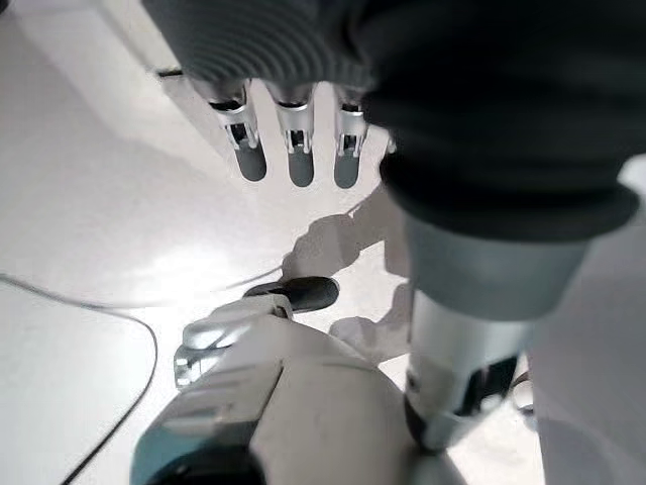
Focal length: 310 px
Of pixel (127, 331) and pixel (130, 24), which is a longer way from the camera? -> pixel (127, 331)
How much distance separates the camera from pixel (325, 224)? Give it in cm. Roughly is fine. Just the number. -> 63
what depth is pixel (522, 449) at
Give it in cm. Roughly is fine. Just the number. -> 65
What distance is there between pixel (242, 184) and pixel (522, 449)? Give it in cm. Roughly is fine. Just the number. -> 79
Is pixel (132, 397) out past 43 cm from the camera? -> yes
